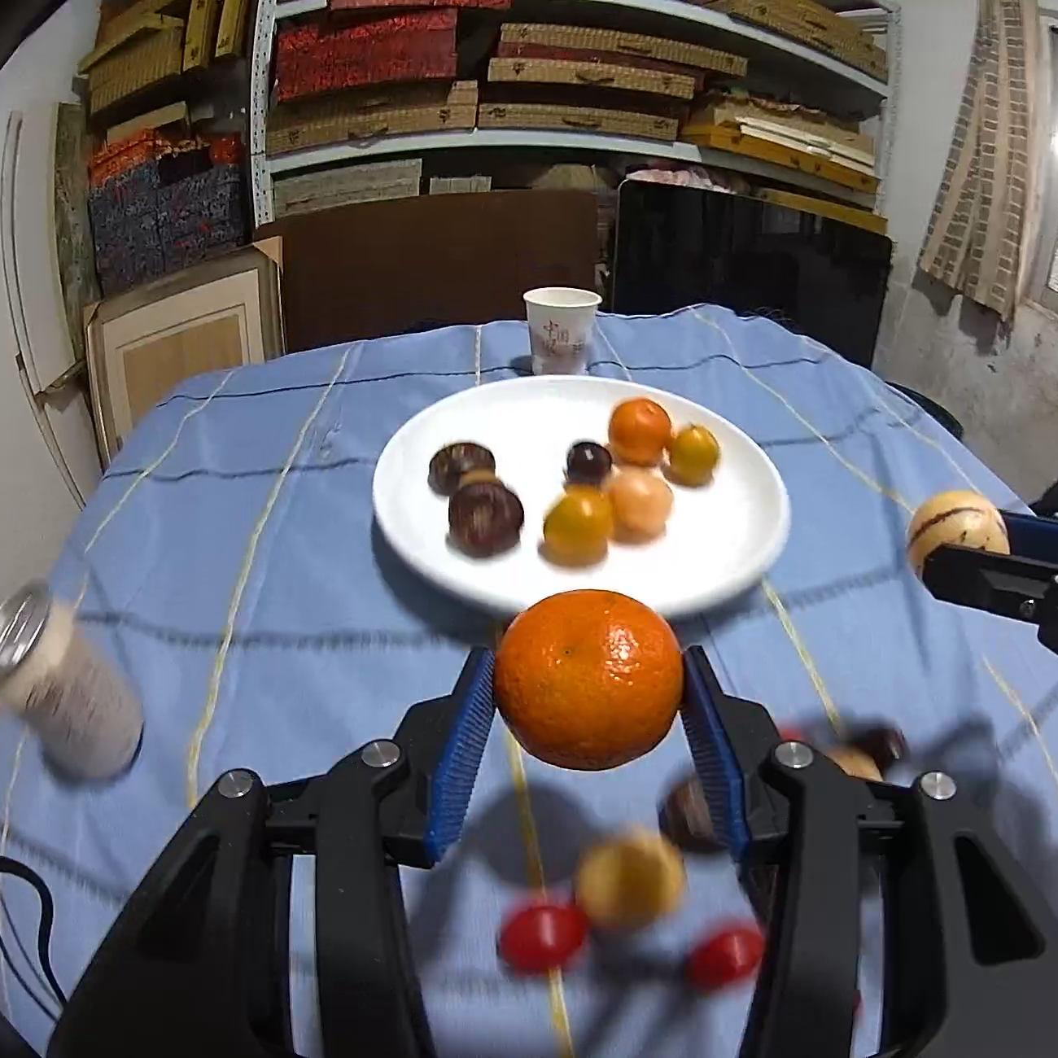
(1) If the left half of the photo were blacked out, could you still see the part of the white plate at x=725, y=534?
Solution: yes
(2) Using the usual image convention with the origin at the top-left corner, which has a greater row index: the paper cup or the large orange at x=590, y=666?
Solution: the large orange
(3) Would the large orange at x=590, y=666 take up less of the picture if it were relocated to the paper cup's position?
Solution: yes
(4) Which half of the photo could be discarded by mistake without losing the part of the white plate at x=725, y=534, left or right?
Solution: left
